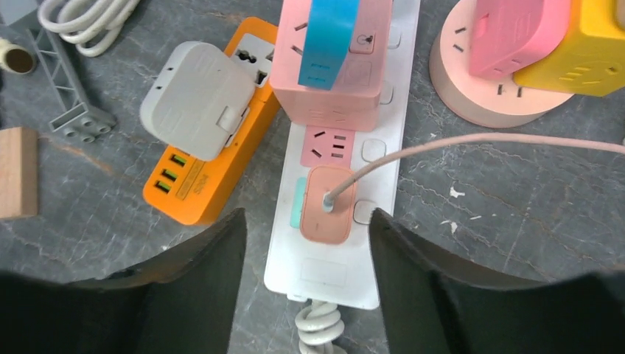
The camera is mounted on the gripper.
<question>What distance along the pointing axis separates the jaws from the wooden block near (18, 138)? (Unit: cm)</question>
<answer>11.0 cm</answer>
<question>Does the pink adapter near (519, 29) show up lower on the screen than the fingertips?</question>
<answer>nope</answer>
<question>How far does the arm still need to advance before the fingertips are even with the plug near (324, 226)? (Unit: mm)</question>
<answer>6 mm</answer>
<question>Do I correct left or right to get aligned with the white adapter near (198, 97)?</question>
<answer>left</answer>
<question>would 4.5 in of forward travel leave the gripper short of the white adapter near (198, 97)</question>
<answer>nope</answer>
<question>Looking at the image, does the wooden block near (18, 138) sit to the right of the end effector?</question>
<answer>nope</answer>
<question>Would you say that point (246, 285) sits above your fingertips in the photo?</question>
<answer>nope</answer>
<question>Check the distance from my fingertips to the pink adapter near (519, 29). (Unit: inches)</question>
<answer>6.1 in</answer>
